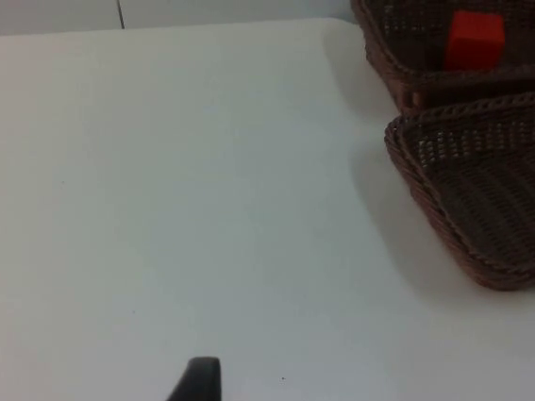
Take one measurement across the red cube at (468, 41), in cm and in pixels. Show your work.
Actual size ≈ 5.4 cm
Endpoints: (447, 39), (502, 45)
Size in the image = sqrt((502 - 447)^2 + (45 - 39)^2) = 55 px
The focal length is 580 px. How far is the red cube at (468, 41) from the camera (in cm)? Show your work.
Depth = focal length * actual size / size in the image = 580 * 5.4 / 55 = 56.9 cm
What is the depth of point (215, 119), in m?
0.626
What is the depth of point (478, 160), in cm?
55.0
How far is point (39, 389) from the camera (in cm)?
42.7
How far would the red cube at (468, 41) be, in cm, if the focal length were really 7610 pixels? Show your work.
Depth = focal length * actual size / size in the image = 7610 * 5.4 / 55 = 747.2 cm
